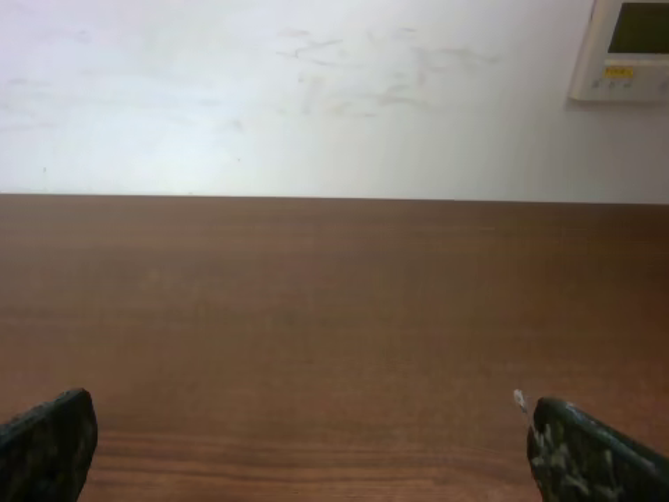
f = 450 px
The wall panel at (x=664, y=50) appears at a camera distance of 0.568 m.
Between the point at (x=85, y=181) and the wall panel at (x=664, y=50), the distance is 0.763 m.
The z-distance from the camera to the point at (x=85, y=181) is 0.604 m.
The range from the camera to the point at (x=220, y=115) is 0.571 m.
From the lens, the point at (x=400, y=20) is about 0.532 m away.
